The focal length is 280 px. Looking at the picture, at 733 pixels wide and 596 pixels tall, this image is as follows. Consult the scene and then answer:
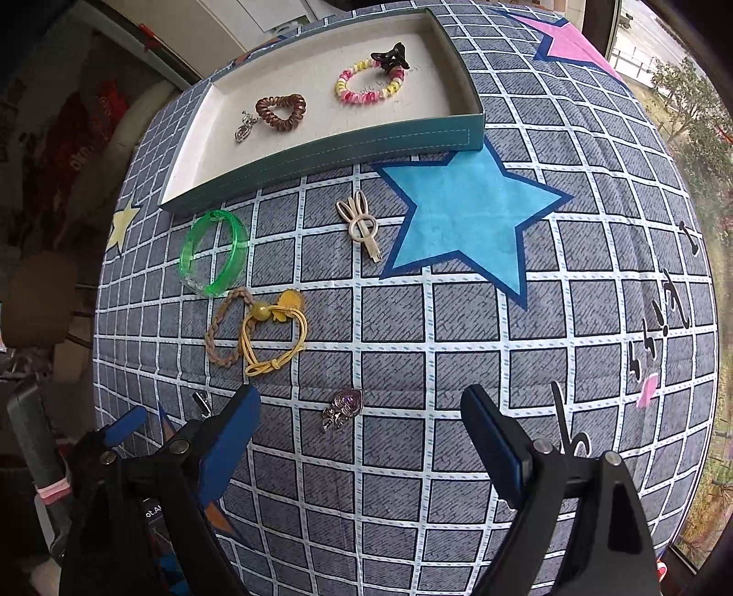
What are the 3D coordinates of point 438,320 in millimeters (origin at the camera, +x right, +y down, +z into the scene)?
(45, 4, 157)

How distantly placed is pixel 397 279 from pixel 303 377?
8.6 cm

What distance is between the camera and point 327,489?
16.4 cm

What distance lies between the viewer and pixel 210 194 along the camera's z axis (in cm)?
20.6

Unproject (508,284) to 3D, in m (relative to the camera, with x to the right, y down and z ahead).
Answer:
(0.086, -0.016, 0.146)

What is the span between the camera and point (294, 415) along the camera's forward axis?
0.177 m

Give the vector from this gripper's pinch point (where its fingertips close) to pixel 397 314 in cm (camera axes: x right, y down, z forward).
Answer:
(2.2, -3.6, 3.6)

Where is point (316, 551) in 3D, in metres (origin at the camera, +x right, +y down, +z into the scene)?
(-0.033, 0.186, 0.159)

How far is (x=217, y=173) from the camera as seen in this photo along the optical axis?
9.30 inches

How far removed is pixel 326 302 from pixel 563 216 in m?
0.167

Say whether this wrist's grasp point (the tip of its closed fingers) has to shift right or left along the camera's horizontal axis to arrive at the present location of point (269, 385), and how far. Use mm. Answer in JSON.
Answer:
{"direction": "left", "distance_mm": 64}

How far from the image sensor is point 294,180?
204 millimetres

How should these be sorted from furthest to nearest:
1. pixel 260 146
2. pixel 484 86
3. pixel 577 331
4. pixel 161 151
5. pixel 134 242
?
1. pixel 161 151
2. pixel 134 242
3. pixel 260 146
4. pixel 484 86
5. pixel 577 331

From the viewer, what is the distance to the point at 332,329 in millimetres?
176

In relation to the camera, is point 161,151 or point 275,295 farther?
point 161,151

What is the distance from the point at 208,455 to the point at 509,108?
27.5 cm

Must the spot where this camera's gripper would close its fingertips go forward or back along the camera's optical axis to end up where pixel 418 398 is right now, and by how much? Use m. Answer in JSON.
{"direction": "forward", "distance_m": 0.026}

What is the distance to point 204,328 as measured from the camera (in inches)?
8.39

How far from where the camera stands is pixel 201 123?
0.815ft

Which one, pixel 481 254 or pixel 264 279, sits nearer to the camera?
pixel 481 254

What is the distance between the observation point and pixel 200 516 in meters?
0.045

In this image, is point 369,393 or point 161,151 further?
point 161,151

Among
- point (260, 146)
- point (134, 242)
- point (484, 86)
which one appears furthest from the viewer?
point (134, 242)

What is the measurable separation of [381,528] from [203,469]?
145 mm

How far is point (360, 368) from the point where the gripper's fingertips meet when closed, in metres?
0.037

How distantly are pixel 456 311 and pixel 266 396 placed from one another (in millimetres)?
137

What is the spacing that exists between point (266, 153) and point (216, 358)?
0.595 feet
